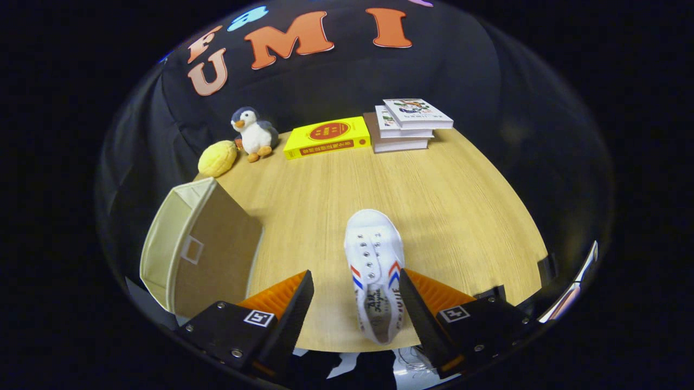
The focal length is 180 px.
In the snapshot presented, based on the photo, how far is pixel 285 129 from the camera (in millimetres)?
755

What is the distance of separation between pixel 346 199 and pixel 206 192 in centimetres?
26.5

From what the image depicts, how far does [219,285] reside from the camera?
0.18 metres

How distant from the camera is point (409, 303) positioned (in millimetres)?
104

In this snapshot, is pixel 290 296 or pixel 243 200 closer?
pixel 290 296

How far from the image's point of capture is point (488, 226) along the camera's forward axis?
268 millimetres

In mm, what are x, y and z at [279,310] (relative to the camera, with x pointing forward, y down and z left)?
(79, 72, 43)

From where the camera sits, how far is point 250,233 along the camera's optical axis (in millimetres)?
290

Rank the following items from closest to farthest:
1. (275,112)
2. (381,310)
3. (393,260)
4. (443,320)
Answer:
(443,320) → (381,310) → (393,260) → (275,112)

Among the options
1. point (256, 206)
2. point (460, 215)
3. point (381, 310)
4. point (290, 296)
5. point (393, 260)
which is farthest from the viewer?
point (256, 206)

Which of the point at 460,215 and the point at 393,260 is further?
the point at 460,215

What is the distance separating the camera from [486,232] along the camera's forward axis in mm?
260

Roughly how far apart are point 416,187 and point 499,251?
0.765 ft

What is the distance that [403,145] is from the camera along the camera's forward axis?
447 mm

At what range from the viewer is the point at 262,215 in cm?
36.7

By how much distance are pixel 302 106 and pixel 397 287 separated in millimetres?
811

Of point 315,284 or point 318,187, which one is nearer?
point 315,284

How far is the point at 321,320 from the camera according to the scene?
0.21 meters

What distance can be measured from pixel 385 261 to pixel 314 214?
0.618 feet

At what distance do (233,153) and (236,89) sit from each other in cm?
41.5

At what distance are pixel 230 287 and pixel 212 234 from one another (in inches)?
4.18

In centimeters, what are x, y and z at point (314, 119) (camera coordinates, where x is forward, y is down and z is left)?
(71.6, -42.7, 17.3)

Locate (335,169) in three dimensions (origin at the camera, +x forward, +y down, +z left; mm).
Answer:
(441, -95, 43)
